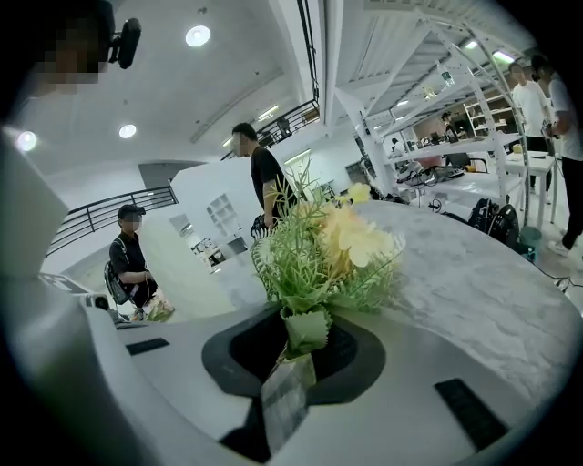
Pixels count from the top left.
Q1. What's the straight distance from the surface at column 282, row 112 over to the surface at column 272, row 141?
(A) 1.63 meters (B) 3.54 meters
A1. B

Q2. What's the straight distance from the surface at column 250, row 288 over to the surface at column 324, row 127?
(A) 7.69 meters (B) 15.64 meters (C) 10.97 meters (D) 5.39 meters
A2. D

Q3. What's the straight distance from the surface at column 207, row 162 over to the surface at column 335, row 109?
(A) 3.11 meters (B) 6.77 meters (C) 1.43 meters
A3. B

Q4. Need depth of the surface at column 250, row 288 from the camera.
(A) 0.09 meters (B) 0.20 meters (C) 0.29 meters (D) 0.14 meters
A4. C

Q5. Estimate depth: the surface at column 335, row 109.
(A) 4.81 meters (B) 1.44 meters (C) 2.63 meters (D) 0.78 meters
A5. C

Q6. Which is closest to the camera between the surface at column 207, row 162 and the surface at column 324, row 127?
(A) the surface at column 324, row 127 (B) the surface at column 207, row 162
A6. A

